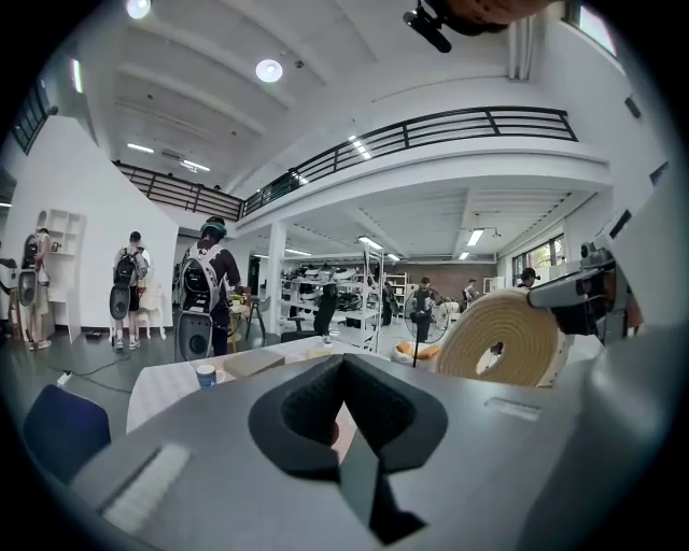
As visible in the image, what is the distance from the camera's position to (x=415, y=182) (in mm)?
1671

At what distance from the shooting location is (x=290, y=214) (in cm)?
292.2

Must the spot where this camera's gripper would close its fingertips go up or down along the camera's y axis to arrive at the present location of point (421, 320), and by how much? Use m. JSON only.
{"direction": "down", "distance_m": 0.555}

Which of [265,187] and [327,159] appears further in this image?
[265,187]

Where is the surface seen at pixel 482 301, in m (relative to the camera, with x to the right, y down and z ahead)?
(0.189, 0.037, 0.179)

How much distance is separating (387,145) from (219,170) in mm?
7528

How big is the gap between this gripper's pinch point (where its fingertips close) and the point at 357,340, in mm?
2291

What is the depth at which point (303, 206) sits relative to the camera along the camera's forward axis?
2.724 m

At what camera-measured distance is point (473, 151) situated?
121.6 centimetres

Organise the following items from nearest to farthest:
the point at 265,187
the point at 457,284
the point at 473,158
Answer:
the point at 473,158, the point at 265,187, the point at 457,284

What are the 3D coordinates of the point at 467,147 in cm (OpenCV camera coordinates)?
(135.3, -138.0, 123.9)

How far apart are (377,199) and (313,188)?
3.517 feet

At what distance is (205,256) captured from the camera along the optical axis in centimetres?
107.5

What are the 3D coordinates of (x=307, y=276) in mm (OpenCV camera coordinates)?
(-634, 31, 2805)

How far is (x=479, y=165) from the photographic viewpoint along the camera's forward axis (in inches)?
49.06

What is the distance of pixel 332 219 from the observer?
3678mm

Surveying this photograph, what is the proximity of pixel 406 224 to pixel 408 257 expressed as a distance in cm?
295.8

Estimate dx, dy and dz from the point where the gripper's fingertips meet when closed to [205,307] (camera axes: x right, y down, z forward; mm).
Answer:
(-1145, 218, 976)

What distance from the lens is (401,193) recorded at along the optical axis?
6.287 ft

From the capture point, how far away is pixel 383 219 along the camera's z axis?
3477mm

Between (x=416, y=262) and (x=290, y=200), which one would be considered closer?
(x=290, y=200)

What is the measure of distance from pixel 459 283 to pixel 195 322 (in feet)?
23.011

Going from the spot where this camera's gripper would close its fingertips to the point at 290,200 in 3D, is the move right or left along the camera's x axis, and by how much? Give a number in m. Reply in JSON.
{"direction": "left", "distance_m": 1.013}

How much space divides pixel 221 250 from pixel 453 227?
14.408 ft

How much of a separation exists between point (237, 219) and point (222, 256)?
14.498ft

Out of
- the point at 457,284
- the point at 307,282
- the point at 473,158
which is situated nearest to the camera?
the point at 473,158

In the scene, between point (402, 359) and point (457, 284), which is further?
point (457, 284)
